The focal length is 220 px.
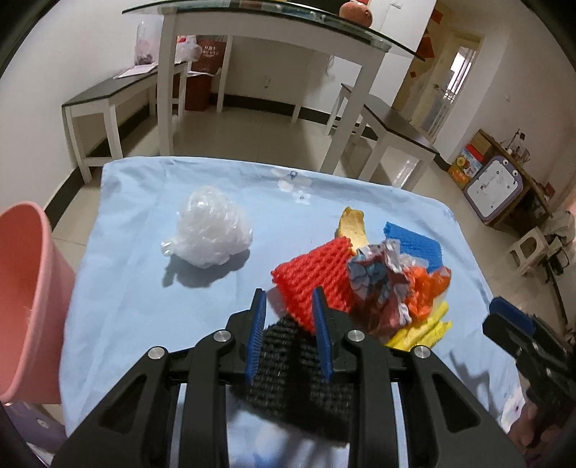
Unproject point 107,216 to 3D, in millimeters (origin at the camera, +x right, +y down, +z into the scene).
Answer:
(-177, -21, 162)

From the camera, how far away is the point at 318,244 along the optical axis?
8.61 inches

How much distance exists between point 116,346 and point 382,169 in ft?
5.696

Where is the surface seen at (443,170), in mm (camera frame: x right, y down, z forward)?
(1884, -825, 2135)

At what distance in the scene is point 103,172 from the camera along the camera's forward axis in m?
0.198

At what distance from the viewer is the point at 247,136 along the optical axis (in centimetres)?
129.7

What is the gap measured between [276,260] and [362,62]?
2.070 feet

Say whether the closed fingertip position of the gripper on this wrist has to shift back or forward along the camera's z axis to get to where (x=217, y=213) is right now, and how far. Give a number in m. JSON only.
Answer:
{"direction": "forward", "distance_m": 0.019}

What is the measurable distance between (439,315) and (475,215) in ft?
7.798

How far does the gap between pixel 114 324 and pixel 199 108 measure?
1.746 meters

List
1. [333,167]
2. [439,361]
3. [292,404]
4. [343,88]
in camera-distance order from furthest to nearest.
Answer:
[343,88] → [333,167] → [292,404] → [439,361]

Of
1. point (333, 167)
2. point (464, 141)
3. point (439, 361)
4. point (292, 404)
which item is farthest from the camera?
point (464, 141)

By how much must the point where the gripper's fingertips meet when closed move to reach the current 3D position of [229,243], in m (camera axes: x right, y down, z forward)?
(-0.044, -0.030, 0.029)

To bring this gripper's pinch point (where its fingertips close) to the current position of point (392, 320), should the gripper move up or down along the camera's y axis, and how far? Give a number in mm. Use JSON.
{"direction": "down", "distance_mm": 21}

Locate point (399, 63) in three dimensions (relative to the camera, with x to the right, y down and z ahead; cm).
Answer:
(92.1, -145.1, 124.2)

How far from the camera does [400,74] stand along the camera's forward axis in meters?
1.323

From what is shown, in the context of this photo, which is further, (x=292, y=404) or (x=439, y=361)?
(x=292, y=404)

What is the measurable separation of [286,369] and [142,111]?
1.790 meters

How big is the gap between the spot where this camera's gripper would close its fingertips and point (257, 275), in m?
0.058

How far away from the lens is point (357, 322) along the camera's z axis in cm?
16.0

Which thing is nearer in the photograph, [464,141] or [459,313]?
[459,313]

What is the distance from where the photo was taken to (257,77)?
1391 millimetres

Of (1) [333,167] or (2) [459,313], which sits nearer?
(2) [459,313]

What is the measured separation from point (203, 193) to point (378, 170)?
1.579m

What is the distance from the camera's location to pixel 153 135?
110.2 centimetres

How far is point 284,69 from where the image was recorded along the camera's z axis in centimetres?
135.5

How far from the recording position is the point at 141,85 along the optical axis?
643 mm
